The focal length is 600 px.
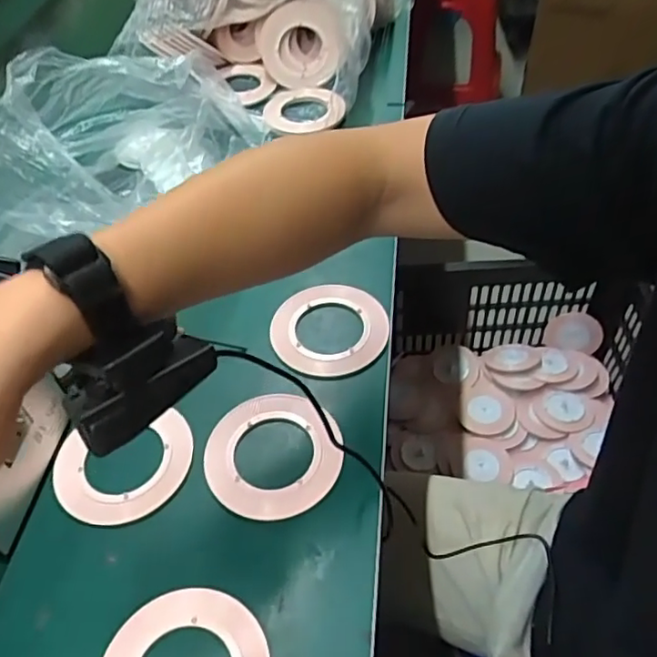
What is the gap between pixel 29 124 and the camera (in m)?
0.433

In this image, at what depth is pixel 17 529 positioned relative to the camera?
41.5cm

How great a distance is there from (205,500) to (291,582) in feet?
0.282

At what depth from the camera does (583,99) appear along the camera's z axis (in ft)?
1.006

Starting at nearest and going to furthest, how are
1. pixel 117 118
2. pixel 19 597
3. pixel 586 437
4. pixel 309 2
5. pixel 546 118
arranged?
pixel 546 118, pixel 19 597, pixel 117 118, pixel 309 2, pixel 586 437

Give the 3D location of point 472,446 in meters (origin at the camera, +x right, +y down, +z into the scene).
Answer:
(0.245, 0.200, 1.017)

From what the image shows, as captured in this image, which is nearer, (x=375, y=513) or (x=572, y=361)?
(x=375, y=513)

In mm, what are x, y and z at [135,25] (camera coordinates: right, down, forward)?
(-222, -348, 686)

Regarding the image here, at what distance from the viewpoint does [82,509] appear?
0.424m

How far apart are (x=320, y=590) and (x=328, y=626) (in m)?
0.022

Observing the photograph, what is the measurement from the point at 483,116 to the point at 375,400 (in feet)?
0.776

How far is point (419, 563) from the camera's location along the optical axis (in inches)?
23.93

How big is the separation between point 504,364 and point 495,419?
0.127 metres

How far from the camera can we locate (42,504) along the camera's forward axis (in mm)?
429

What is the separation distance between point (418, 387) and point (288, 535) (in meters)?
0.732

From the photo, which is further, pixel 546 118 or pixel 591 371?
pixel 591 371

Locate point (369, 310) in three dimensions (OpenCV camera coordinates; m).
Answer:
(0.037, -0.016, 0.532)

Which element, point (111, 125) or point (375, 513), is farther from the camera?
point (111, 125)

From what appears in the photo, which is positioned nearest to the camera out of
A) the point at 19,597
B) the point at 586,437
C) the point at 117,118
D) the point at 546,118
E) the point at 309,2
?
the point at 546,118

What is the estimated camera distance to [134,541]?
16.15 inches

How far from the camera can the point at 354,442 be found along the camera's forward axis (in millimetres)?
464

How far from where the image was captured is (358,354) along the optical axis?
505 mm

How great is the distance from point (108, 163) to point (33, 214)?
0.226m
